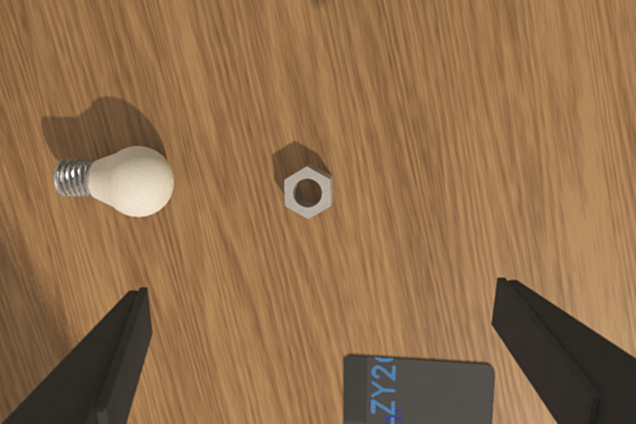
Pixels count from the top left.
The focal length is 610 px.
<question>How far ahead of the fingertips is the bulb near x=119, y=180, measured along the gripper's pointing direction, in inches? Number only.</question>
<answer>3.1</answer>
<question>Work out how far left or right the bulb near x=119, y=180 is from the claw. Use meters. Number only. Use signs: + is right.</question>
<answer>-0.061</answer>
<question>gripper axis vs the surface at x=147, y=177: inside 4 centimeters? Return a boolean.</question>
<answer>false</answer>
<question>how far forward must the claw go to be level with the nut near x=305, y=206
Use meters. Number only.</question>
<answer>0.081</answer>
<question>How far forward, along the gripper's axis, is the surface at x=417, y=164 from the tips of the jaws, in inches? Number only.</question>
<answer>3.2</answer>
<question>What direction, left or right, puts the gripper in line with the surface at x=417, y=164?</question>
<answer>right</answer>
